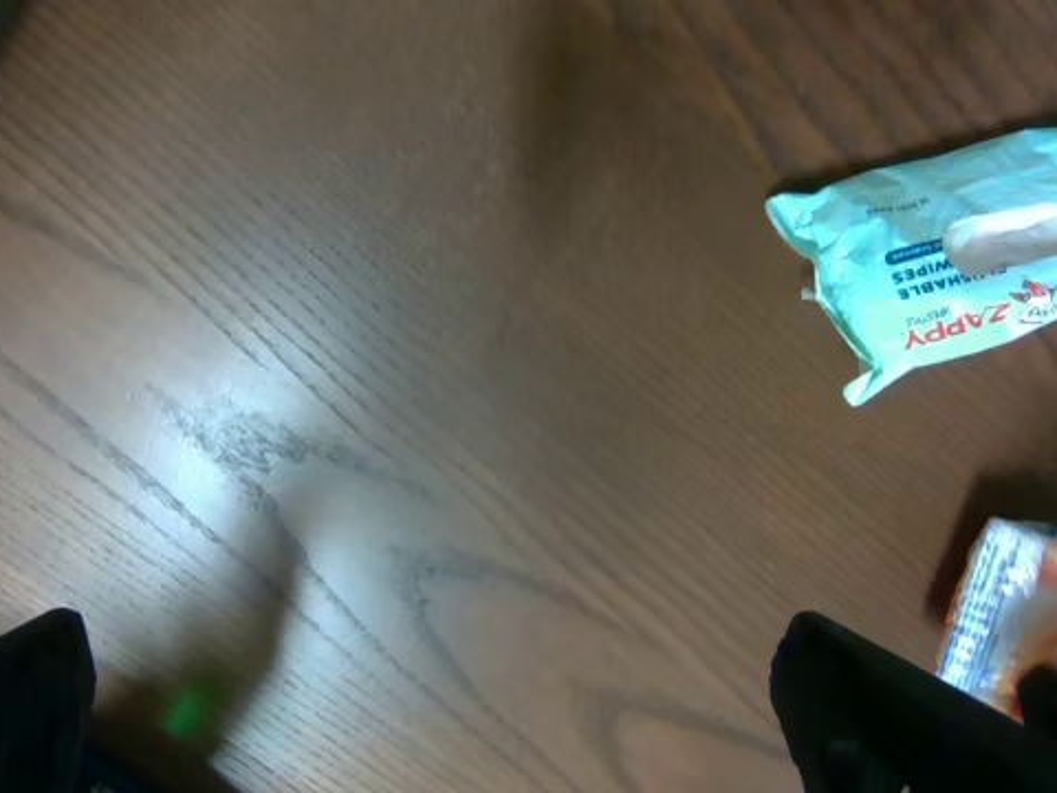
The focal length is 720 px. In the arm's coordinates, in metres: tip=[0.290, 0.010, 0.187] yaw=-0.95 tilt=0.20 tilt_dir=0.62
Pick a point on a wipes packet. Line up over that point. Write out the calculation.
Wipes packet: at (965, 243)
Spot straight below the gripper: (428, 357)
Error right in the picture ≈ 0.180 m
Error up in the picture ≈ 0.049 m
Picture right, in the arm's axes = (cos(yaw), sin(yaw)) = (cos(-0.95), sin(-0.95)) = (0.582, -0.813)
Picture up, in the arm's axes = (-sin(yaw), cos(yaw)) = (0.813, 0.582)
Move = error right × picture right + error up × picture up = 0.180 × (0.582, -0.813) + 0.049 × (0.813, 0.582) = (0.145, -0.118) m
New position = tip + move = (0.290, 0.010) + (0.145, -0.118) = (0.435, -0.108) m
Distance to move = √(0.145² + (-0.118)²) = 0.187 m
Lined up before moving (within 0.02 m)? 0.187 ≥ 0.02, so no
